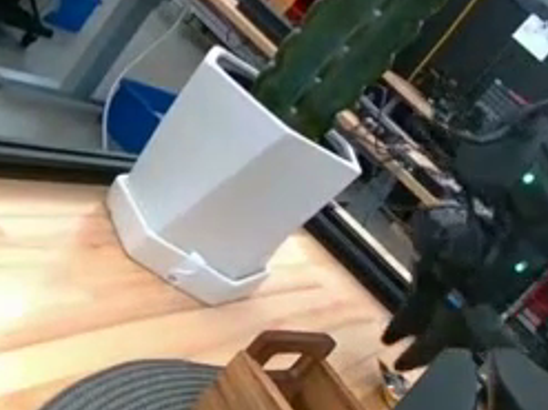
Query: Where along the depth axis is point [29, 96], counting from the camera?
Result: Around 290.7 cm
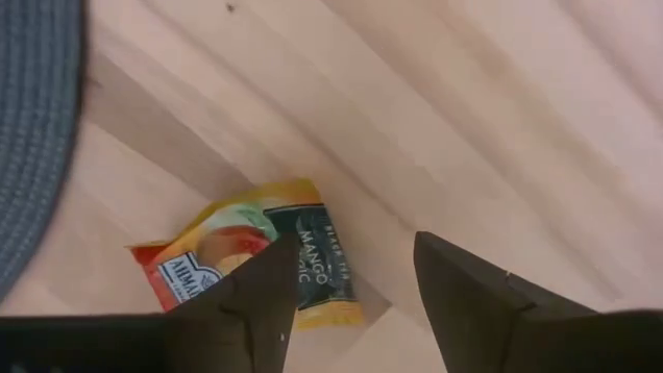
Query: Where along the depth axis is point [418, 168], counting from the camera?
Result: Around 12.1 cm
